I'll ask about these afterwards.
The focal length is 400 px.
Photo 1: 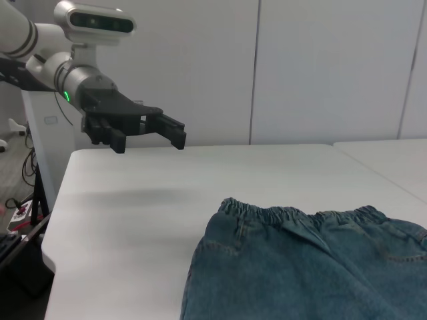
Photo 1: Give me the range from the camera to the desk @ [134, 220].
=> The desk @ [134, 220] sits about 57.2cm away.
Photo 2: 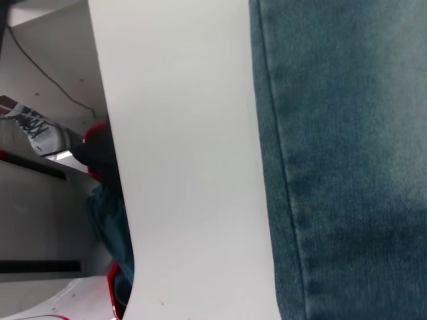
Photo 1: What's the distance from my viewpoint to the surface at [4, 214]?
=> Roughly 187.1cm from the viewpoint.
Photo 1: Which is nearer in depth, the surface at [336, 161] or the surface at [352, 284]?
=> The surface at [352, 284], it seems.
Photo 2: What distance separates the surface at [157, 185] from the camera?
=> Roughly 24.6cm from the viewpoint.
